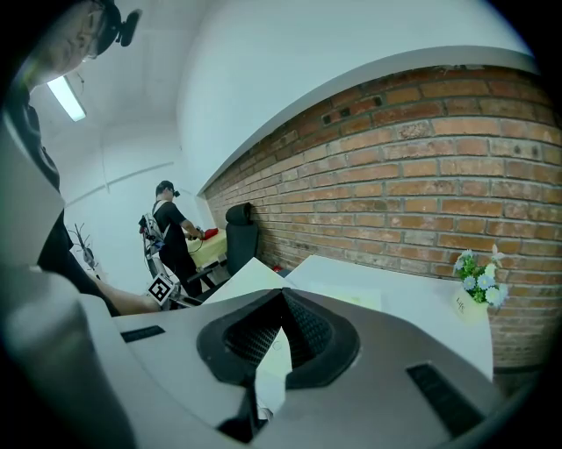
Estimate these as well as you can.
depth of point <380, 217>
Report lengths in centimetres.
42.7
Distance, point <218, 262> to the person at <171, 238>? Report lengths in centimetres.
166.0
What's the camera depth reading for the person at <171, 238>? Report lengths in centimetres.
103.3
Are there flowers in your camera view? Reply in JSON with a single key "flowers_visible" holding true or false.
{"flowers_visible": true}
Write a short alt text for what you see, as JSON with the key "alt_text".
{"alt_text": "Wide-angle view over a gripper toward a white table beside a wall, with a person in dark clothes standing in the background."}
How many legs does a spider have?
A spider has eight legs.
between point <256, 238> and point <183, 191> which is further from camera
point <183, 191>
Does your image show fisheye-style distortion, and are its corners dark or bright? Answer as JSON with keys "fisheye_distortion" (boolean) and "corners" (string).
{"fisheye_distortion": true, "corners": "dark"}
